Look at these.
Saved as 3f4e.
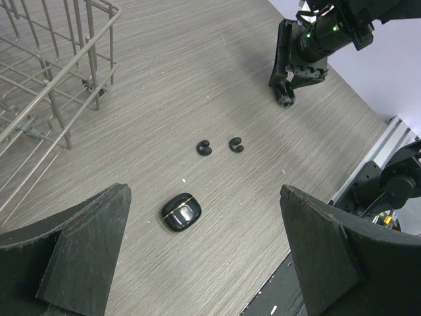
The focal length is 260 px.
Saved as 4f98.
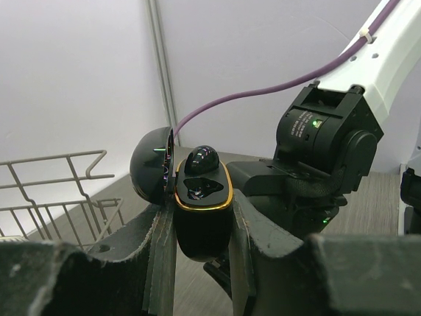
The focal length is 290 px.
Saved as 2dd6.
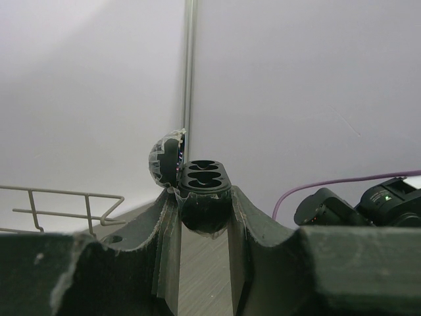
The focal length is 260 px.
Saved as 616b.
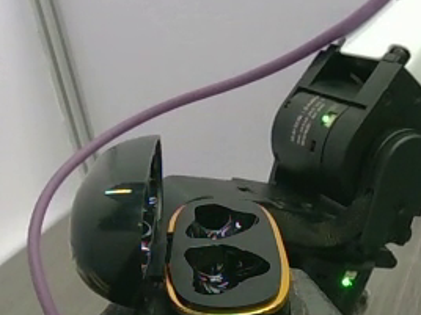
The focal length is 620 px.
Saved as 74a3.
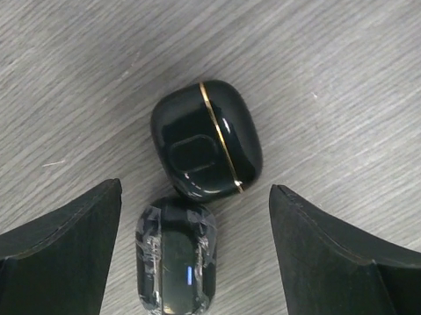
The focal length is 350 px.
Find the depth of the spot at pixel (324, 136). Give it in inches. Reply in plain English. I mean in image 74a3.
The spot at pixel (324, 136) is at a depth of 6.5 inches.
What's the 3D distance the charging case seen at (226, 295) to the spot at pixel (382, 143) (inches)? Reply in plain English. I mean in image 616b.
A string stretched from the charging case seen at (226, 295) to the spot at pixel (382, 143) would measure 7.0 inches.
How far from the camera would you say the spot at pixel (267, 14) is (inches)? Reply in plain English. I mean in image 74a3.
The depth of the spot at pixel (267, 14) is 6.0 inches.
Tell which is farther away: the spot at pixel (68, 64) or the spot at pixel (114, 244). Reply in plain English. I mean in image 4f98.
When the spot at pixel (68, 64) and the spot at pixel (114, 244) are compared by camera distance, the farther is the spot at pixel (68, 64).
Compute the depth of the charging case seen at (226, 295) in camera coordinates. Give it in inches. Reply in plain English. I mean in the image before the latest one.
The charging case seen at (226, 295) is at a depth of 4.3 inches.
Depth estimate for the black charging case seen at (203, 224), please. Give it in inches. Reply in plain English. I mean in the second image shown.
The black charging case seen at (203, 224) has a depth from the camera of 4.1 inches.
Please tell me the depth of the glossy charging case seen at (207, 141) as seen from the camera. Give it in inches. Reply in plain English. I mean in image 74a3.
The glossy charging case seen at (207, 141) sits 5.7 inches from the camera.
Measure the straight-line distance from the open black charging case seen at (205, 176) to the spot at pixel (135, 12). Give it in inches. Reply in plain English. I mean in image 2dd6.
As the crow flies, the open black charging case seen at (205, 176) to the spot at pixel (135, 12) is 30.3 inches.
